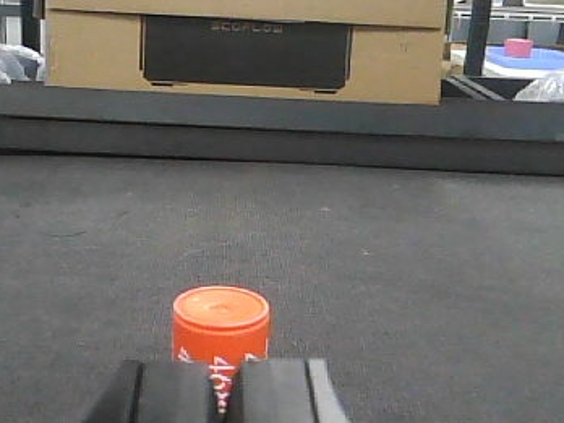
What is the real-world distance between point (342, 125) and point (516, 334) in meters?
0.413

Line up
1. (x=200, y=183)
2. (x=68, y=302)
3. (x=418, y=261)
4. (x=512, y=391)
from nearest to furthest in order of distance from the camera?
(x=512, y=391), (x=68, y=302), (x=418, y=261), (x=200, y=183)

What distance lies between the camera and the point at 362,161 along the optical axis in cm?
93.1

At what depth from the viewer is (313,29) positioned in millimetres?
906

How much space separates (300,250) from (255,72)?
0.311 m

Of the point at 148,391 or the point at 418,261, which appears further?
the point at 418,261

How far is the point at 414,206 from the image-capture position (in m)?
0.804

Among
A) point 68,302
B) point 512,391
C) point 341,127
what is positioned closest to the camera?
point 512,391

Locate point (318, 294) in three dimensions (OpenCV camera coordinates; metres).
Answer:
(0.026, 0.060, 0.587)

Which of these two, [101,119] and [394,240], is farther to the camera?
[101,119]

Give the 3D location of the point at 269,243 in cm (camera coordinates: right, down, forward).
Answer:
(-1.0, 2.7, 67.6)

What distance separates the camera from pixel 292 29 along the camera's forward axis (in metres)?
0.904

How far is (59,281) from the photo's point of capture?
1.903 ft

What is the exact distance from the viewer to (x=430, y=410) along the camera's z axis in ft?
1.480

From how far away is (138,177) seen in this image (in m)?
0.838

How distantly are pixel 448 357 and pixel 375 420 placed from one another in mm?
92

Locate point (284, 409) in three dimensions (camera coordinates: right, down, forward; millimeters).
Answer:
(0, 23, 96)

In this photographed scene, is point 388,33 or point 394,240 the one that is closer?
point 394,240

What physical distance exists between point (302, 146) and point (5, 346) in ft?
1.642

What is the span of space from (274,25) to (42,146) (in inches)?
11.74

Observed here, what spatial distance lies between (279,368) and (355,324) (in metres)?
0.446

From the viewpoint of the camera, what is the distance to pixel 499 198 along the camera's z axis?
33.33 inches

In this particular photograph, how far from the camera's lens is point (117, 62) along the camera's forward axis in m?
0.891
